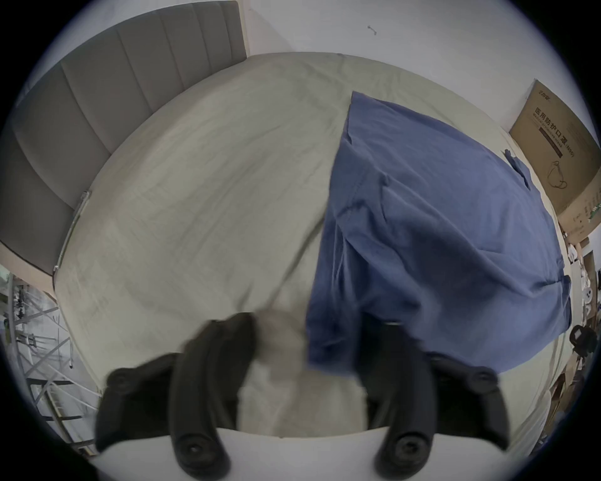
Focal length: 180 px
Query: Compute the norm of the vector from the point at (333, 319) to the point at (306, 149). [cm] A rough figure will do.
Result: 16 centimetres
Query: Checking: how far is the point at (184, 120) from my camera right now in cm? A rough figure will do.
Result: 22 centimetres
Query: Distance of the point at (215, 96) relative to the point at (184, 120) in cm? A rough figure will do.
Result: 9 centimetres
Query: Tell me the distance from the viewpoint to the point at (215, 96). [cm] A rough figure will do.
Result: 25 centimetres
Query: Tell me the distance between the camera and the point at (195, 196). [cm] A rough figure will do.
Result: 14 centimetres
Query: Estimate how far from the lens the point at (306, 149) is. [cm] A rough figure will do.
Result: 16 centimetres
